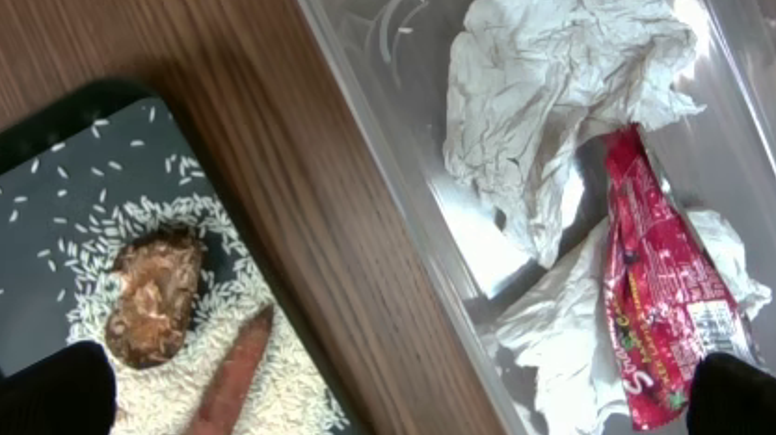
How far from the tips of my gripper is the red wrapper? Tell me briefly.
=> Roughly 22 centimeters.
